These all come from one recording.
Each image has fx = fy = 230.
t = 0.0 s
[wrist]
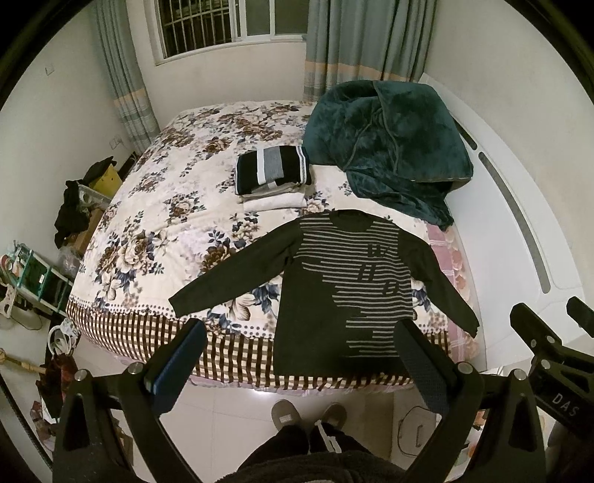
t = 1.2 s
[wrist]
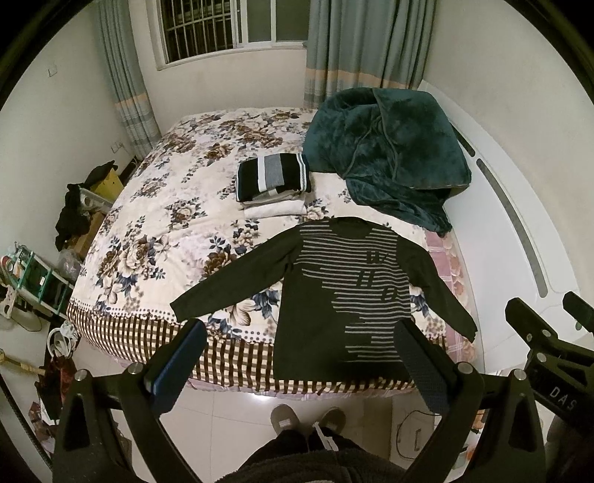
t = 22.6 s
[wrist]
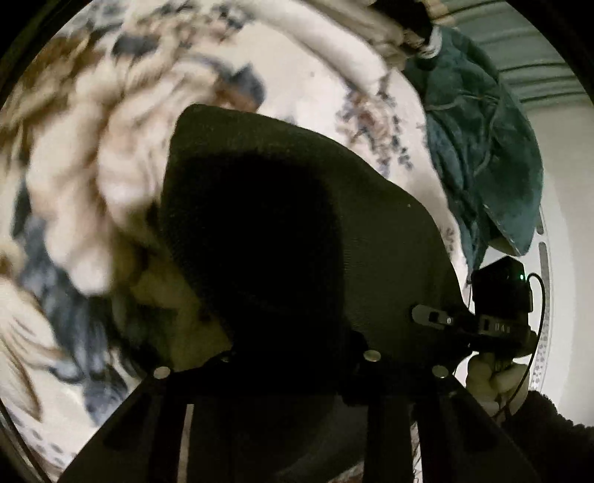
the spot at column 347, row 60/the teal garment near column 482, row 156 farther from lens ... the teal garment near column 482, row 156
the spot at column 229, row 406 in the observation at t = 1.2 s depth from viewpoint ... 89 centimeters
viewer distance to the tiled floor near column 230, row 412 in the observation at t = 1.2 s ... 87 centimeters
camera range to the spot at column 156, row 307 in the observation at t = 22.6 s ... 13 centimeters
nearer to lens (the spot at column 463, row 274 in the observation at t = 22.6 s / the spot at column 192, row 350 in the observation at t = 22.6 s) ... the spot at column 192, row 350 in the observation at t = 22.6 s
